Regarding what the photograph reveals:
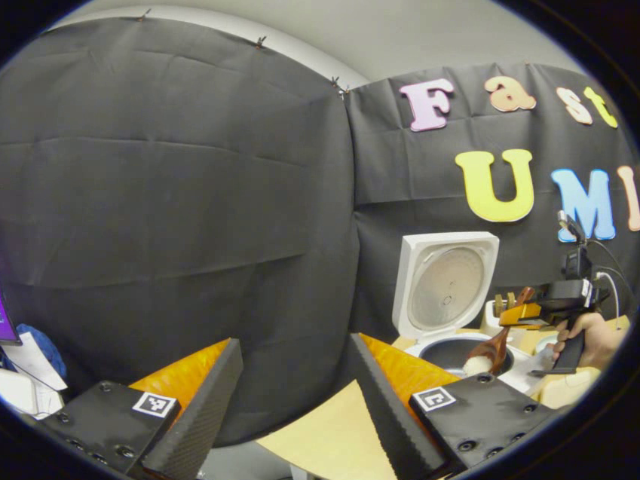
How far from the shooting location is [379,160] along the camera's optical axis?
3.726 feet

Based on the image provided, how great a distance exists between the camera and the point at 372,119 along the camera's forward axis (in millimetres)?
1158

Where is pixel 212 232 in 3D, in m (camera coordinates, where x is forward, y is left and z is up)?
(0.655, 0.315, 0.024)

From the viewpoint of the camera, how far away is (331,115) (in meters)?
1.146

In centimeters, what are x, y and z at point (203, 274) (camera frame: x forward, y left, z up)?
(63.2, 33.5, -11.7)

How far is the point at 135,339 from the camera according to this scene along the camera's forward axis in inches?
18.19

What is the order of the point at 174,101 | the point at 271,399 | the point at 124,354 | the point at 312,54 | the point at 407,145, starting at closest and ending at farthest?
the point at 124,354
the point at 174,101
the point at 271,399
the point at 407,145
the point at 312,54

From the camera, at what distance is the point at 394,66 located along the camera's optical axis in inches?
88.23

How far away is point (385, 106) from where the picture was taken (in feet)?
3.596

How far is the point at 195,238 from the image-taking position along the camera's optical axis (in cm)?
61.3

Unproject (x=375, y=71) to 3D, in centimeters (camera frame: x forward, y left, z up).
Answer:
(245.4, -85.4, 257.2)

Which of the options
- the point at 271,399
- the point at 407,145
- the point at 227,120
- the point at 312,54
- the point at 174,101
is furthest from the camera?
the point at 312,54

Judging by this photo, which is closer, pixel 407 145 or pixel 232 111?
pixel 232 111

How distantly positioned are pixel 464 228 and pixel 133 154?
1.173 m

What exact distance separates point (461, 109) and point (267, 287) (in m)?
1.224

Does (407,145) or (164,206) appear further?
(407,145)

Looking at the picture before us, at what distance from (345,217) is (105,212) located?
3.279 feet

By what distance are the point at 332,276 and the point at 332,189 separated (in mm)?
454

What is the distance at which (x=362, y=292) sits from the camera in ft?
3.860

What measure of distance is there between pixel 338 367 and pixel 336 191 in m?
1.036

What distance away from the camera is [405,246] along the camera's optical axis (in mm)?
434

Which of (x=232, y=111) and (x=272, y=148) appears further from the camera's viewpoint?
(x=272, y=148)

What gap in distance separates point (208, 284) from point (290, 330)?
0.421 metres
